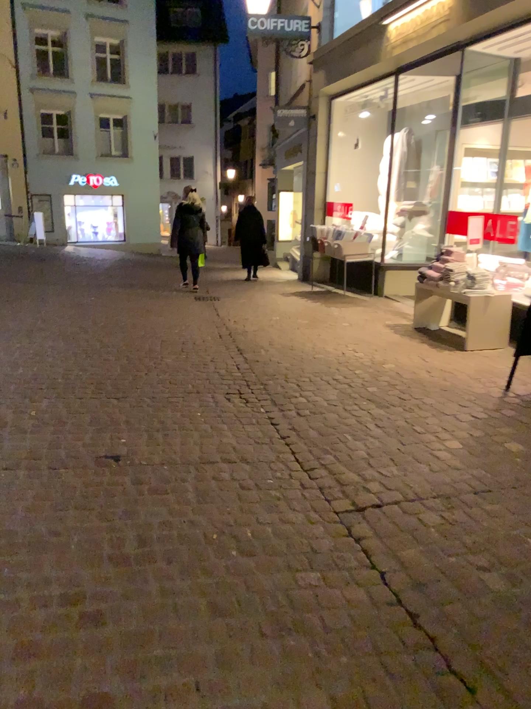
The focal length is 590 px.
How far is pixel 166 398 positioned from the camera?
3.93 m

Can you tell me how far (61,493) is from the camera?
2602mm

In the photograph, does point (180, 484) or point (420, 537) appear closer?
point (420, 537)

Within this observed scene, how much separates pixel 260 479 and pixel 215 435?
0.60 metres

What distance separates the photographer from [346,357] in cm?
494

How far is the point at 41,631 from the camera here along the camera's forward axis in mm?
1758

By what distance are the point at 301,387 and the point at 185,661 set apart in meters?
2.68

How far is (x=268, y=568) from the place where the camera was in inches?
85.3

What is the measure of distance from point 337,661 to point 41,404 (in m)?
2.55

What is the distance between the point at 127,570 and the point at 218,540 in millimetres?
391

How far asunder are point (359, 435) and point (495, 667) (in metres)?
1.75

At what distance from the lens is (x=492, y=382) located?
429cm

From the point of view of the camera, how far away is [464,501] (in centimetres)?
267

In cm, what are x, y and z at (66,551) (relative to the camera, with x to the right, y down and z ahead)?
(-74, 76, 217)

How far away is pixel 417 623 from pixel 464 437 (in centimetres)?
162

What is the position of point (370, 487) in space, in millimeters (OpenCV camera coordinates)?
(510, 675, 2814)

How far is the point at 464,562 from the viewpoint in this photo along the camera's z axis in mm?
2238

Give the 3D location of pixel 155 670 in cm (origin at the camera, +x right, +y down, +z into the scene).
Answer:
(-31, 91, 166)

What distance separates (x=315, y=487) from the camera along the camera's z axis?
281 centimetres
